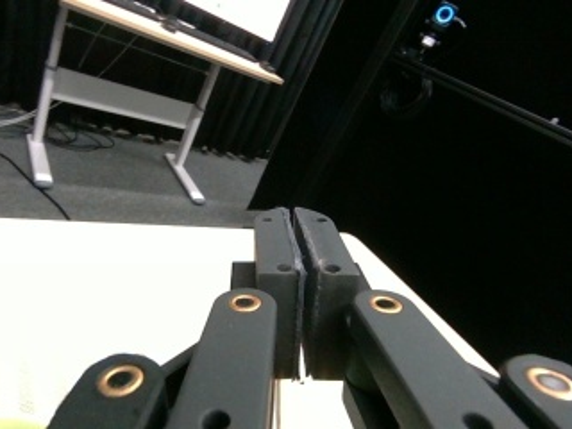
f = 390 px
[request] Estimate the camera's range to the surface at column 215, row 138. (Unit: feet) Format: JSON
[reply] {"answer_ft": 8.4}
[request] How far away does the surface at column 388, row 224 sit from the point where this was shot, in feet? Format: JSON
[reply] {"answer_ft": 5.5}
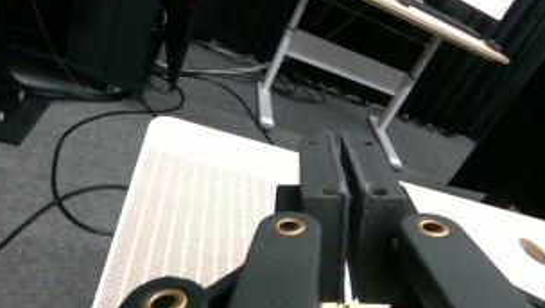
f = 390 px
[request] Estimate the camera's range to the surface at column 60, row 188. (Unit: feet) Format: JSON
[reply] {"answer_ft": 3.6}
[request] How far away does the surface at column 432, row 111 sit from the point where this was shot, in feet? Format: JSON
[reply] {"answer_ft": 8.3}
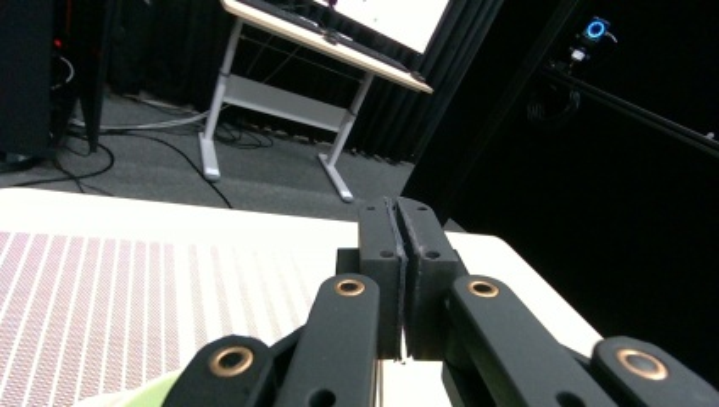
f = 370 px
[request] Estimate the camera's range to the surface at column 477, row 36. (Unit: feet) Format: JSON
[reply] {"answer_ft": 8.0}
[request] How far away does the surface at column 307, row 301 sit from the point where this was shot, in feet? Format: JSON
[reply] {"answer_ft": 1.3}
